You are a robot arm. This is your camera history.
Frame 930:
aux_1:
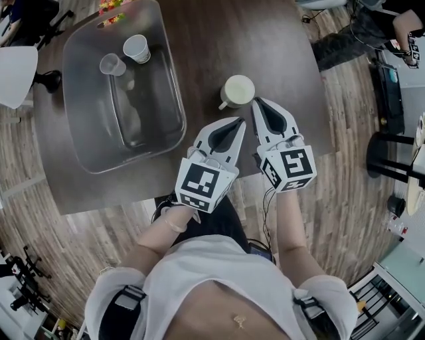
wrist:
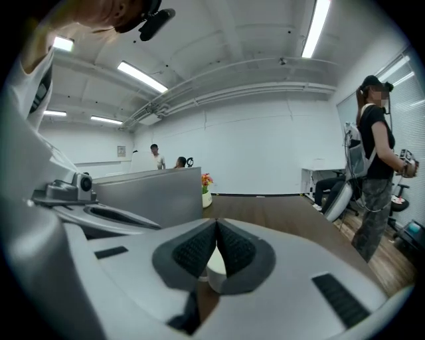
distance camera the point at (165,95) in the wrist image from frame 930 268 centimeters
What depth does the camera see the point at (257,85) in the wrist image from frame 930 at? 182 centimeters
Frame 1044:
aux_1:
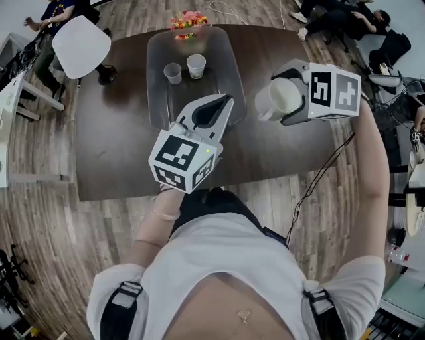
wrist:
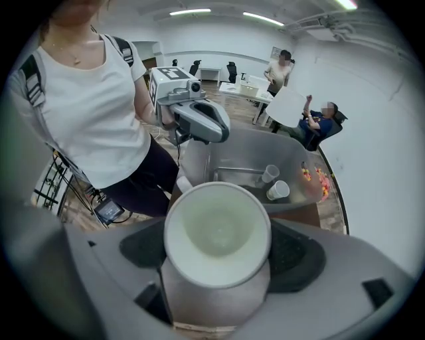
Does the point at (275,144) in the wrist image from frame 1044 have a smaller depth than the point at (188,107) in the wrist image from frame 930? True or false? True
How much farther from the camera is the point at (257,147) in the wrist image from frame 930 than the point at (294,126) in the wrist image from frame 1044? 204 centimeters
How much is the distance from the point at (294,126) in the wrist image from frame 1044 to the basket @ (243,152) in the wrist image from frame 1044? 36 centimeters
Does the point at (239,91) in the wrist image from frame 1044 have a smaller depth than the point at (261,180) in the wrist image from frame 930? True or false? True
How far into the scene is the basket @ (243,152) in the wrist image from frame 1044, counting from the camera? 42 centimeters
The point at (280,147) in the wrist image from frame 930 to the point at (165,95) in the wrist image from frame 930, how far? 386 centimeters
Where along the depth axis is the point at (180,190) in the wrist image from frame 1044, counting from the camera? 45 centimeters
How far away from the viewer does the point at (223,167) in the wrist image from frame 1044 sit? 51 centimeters
